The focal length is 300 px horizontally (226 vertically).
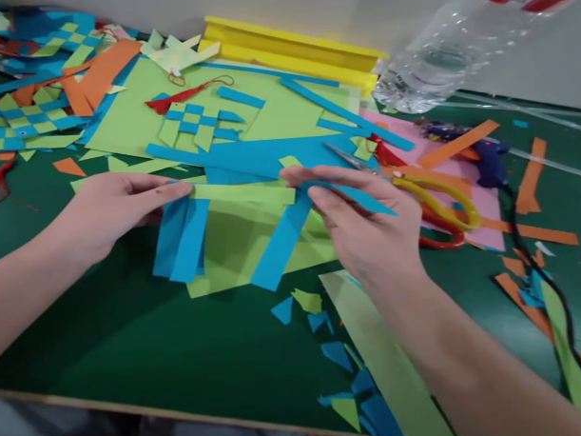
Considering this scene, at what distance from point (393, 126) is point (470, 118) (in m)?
0.157

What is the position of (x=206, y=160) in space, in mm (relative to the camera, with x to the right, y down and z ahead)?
(-91, -83, 310)

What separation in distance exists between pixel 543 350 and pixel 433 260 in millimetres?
123

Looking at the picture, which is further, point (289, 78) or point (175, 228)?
point (289, 78)

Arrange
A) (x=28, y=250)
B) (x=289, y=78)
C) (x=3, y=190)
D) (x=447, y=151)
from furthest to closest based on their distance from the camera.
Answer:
(x=447, y=151) > (x=289, y=78) > (x=3, y=190) > (x=28, y=250)

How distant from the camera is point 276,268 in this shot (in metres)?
0.223

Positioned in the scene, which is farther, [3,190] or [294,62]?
[294,62]

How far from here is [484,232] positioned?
15.45 inches

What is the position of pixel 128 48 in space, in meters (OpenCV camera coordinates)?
(-0.221, -0.313, 0.345)

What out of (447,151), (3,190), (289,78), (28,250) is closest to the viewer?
(28,250)

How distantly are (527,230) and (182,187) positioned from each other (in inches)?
15.57

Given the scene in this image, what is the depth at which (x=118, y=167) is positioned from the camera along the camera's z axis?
276 millimetres

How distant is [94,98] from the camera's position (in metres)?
0.295

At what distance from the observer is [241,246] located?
0.933 feet

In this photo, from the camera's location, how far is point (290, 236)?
23.5 cm

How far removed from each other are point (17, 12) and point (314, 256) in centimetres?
58.1

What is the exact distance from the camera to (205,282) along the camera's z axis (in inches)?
10.05

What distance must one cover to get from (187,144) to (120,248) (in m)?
0.169

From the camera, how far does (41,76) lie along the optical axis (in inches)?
11.17

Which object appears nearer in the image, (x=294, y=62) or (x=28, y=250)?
(x=28, y=250)

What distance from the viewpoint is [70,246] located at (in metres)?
0.170

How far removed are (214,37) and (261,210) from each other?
34.7 cm

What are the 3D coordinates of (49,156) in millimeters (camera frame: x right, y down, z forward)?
(-248, -82, 253)
